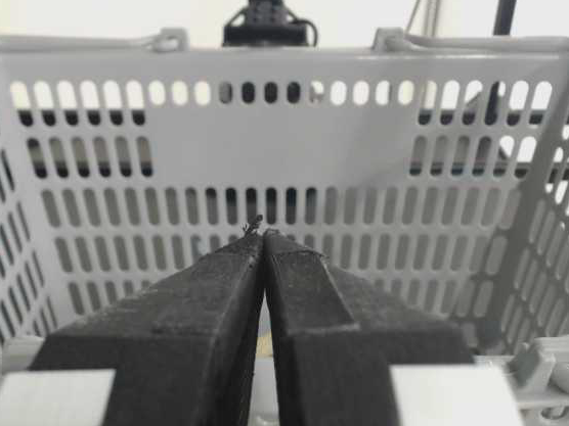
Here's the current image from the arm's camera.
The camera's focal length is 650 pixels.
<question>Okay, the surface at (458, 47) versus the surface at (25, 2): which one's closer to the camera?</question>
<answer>The surface at (458, 47).</answer>
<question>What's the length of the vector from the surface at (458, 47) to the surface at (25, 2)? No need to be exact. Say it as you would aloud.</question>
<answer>Ninety-two centimetres.</answer>
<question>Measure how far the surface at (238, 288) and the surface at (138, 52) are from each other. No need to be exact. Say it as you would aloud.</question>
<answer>Thirty-one centimetres.</answer>
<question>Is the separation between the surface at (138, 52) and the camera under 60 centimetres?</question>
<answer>Yes.</answer>
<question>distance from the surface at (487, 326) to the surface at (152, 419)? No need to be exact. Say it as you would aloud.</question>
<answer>Fifty-three centimetres.</answer>
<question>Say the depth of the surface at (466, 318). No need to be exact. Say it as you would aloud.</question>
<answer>Fifty-six centimetres.</answer>
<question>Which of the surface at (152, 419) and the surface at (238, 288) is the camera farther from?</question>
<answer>The surface at (238, 288).</answer>
